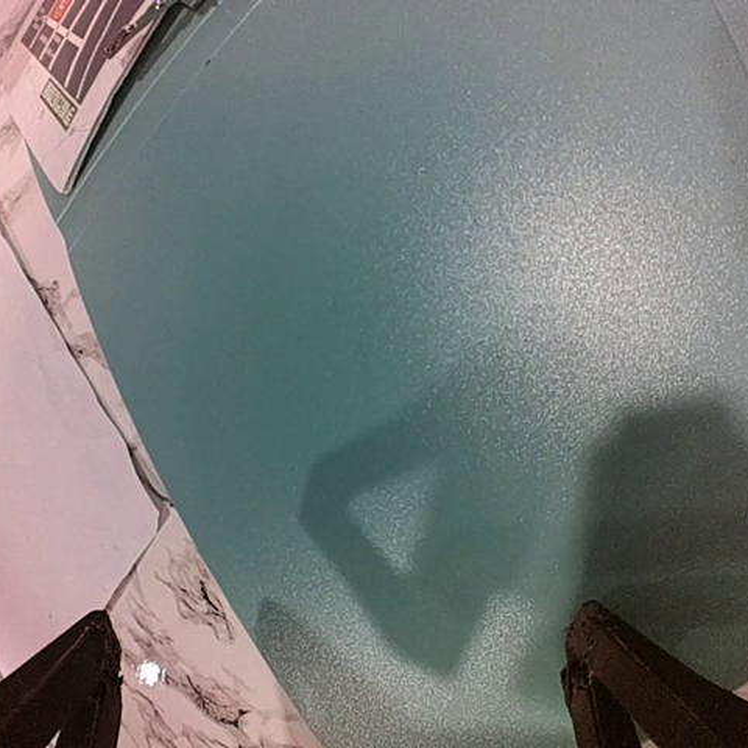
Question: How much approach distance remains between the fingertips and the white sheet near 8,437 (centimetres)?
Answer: 12.3 centimetres

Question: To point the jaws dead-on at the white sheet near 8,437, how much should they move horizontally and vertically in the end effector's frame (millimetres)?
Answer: left: 157 millimetres, then down: 33 millimetres

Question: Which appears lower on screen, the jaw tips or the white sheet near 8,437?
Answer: the jaw tips

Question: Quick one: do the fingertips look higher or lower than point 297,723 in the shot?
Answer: higher

